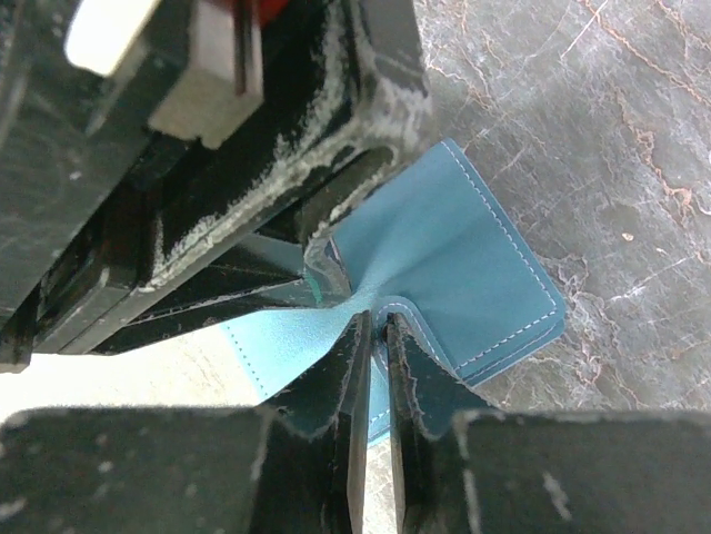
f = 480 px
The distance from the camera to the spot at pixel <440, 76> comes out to 18 centimeters.
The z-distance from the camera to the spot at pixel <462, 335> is 15 centimeters.
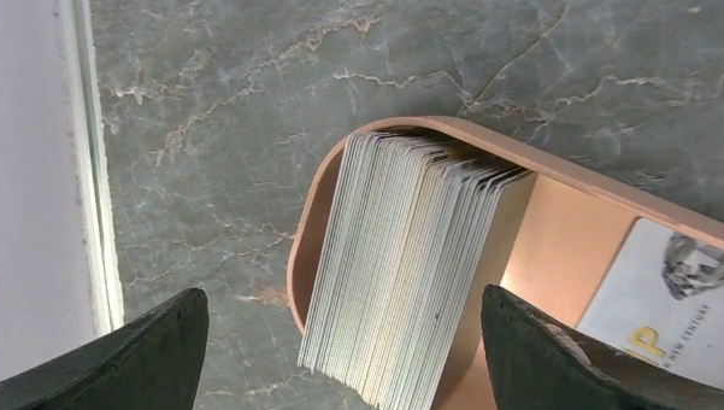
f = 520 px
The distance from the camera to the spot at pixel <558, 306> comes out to 20 centimeters.
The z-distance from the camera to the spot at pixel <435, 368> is 16 centimeters.
